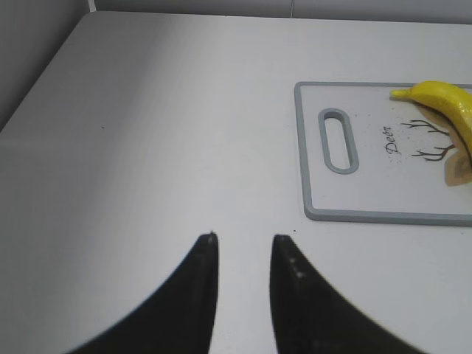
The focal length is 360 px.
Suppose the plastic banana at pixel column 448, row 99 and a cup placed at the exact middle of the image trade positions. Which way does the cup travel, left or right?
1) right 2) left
1) right

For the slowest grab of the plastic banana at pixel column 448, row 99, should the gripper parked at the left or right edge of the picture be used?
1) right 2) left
2) left

